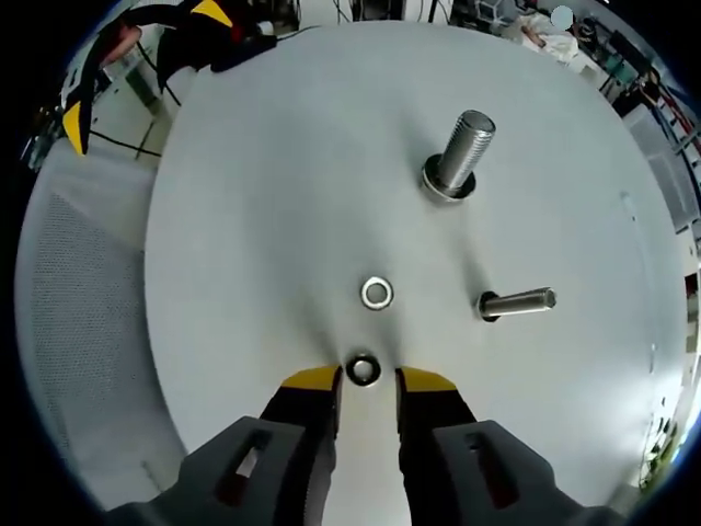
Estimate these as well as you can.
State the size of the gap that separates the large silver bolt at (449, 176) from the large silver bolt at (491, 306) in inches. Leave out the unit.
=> 2
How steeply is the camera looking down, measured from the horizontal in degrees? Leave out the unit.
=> 75
